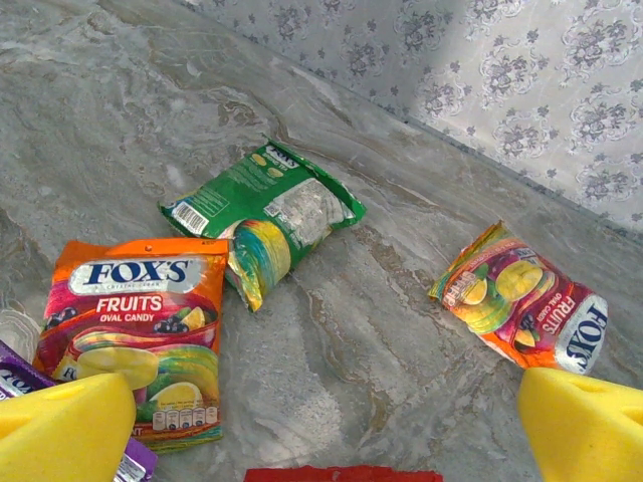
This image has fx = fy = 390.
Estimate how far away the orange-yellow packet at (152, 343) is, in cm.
26.5
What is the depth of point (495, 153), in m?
0.521
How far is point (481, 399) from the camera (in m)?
0.333
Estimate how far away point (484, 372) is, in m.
0.347
